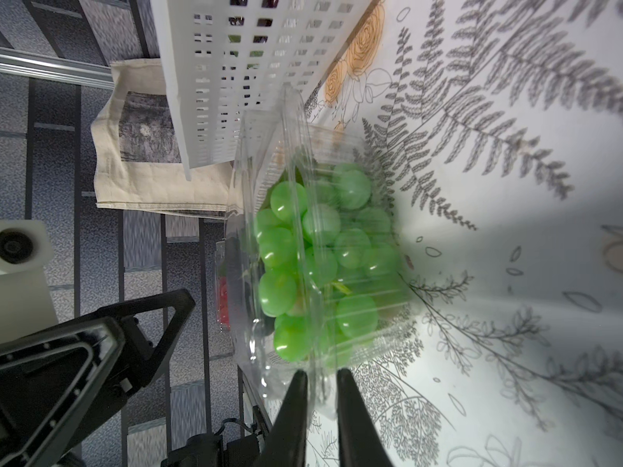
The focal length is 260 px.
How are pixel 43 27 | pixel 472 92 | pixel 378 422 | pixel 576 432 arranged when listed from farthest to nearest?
pixel 43 27 > pixel 378 422 > pixel 472 92 > pixel 576 432

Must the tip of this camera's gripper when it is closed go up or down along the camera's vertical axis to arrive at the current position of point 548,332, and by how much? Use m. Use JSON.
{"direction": "up", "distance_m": 0.023}

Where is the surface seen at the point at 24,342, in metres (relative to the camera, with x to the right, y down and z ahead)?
(-0.144, 0.051, 0.135)

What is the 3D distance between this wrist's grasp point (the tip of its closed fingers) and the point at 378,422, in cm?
9.1

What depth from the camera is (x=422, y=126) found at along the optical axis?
0.12 meters

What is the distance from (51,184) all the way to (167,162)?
301 mm

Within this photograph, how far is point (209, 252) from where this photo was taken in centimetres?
74.2

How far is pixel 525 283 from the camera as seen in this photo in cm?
8.2

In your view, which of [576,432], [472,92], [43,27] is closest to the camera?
[576,432]

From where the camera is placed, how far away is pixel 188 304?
0.19 meters

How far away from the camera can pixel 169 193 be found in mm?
586

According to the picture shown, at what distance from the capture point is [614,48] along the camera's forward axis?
0.206ft

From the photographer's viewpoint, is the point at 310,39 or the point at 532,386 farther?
the point at 310,39

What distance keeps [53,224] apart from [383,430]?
805mm

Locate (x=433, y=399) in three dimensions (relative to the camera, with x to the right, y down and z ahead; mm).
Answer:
(56, 70, 117)

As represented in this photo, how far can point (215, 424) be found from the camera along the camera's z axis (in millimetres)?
704

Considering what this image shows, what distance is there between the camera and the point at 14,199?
0.60 metres

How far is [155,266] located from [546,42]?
78.7 centimetres

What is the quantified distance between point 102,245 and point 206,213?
0.869 feet

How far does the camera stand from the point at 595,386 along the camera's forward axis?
67mm

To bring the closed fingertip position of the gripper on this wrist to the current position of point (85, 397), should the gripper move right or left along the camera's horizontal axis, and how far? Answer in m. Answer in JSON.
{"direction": "left", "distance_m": 0.117}

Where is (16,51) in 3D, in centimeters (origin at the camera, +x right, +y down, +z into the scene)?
(-65.3, -37.5, 60.2)

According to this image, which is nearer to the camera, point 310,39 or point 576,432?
point 576,432

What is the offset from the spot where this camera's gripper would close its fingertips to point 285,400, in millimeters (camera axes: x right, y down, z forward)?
(-10, -7, -21)

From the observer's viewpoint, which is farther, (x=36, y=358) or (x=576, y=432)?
(x=36, y=358)

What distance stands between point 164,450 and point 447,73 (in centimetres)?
89.3

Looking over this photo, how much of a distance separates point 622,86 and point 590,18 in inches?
0.79
